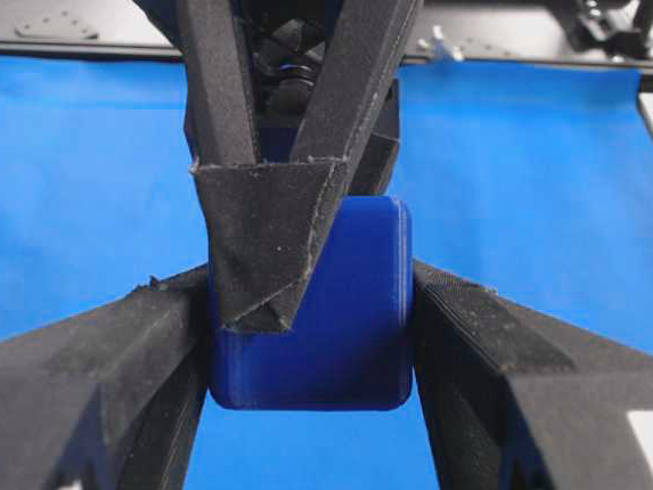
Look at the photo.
Which one is more distant from the lens: the spot at (22,374) or the blue block at (327,325)?
blue block at (327,325)

Estimate the distance between the camera and the spot at (87,100). Give it in cm. Round it. Digits only.
62

I'd like the distance from the camera to the spot at (220,284). Give it in cm. Round it. Digits only.
13

